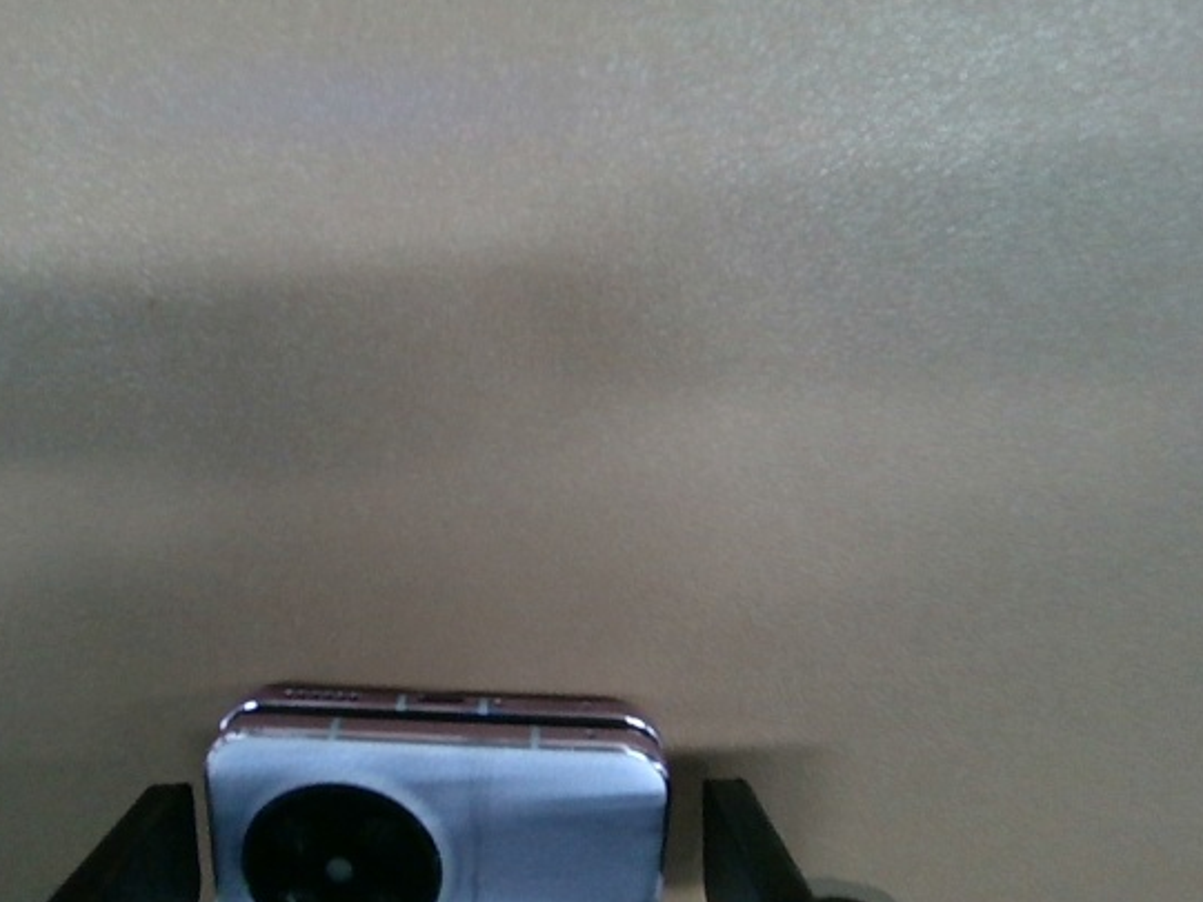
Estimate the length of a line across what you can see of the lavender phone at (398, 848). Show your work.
True size ~ 6.9 cm
Opposite edges: (214, 848), (661, 848)
Size in pixels = 661 - 214 = 447 px
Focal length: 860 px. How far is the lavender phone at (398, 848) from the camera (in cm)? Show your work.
Distance from the camera = focal length * true size / size in pixels = 860 * 6.9 / 447 = 13.3 cm
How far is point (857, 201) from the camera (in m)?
0.12
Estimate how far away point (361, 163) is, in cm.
12.1
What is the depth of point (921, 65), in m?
0.12
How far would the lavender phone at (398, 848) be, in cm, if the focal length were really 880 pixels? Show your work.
Distance from the camera = focal length * true size / size in pixels = 880 * 6.9 / 447 = 13.6 cm
